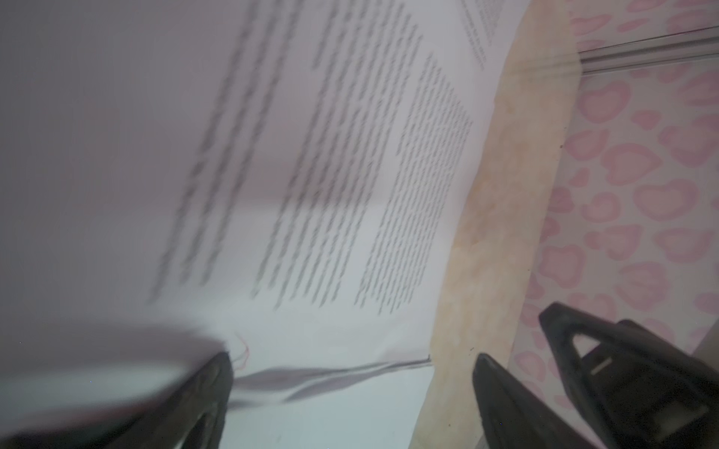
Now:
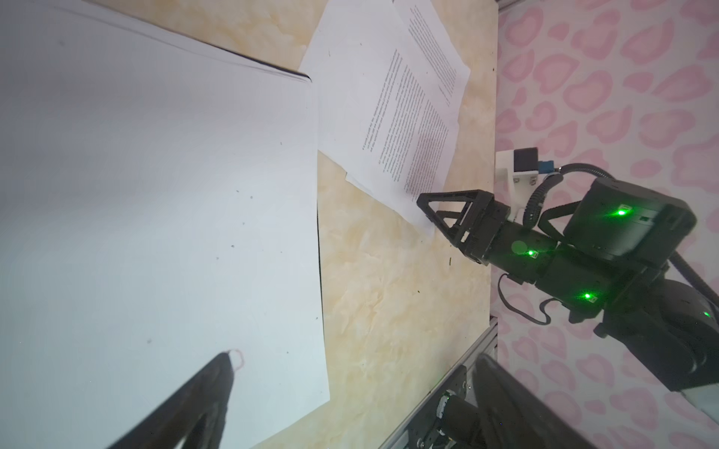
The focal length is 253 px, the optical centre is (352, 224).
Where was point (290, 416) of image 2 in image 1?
out of view
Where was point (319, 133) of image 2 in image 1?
[393, 323]
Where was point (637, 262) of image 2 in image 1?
moved
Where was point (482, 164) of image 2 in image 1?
[528, 254]
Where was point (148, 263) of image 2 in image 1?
out of view
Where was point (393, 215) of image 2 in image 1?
[445, 367]
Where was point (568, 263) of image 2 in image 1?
moved
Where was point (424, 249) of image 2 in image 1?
[464, 381]
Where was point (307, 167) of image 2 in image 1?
[371, 386]
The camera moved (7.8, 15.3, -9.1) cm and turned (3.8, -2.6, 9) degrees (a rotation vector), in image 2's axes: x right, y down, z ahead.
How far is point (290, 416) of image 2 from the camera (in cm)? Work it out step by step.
In image 1: out of view, so can't triangulate
Depth by eye ≈ 24.9 cm
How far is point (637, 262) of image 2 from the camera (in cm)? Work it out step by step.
In image 1: it moved, so can't triangulate
Depth by eye ≈ 21.9 cm
